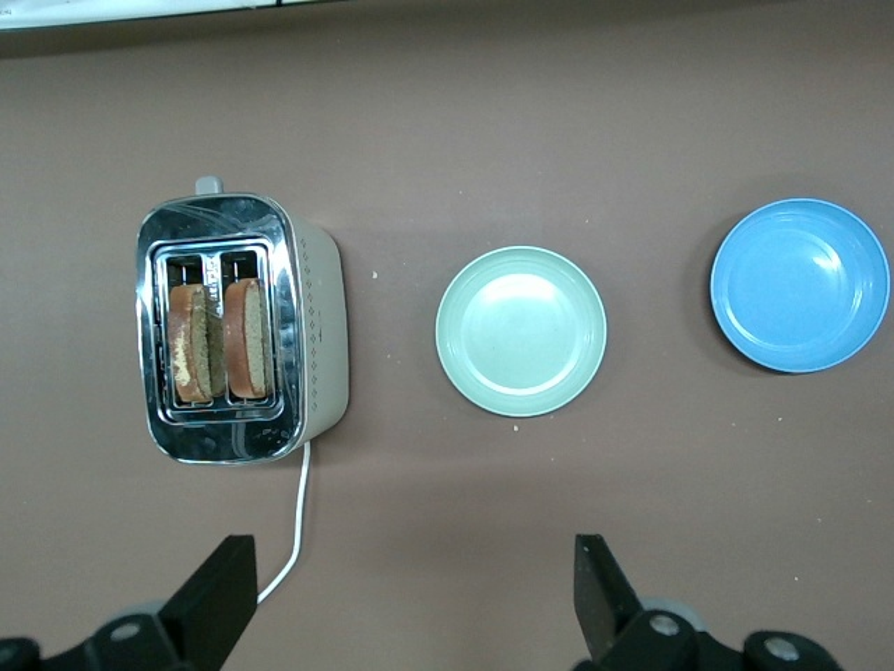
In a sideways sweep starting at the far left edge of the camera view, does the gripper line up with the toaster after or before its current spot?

Before

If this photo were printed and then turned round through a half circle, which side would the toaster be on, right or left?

Right

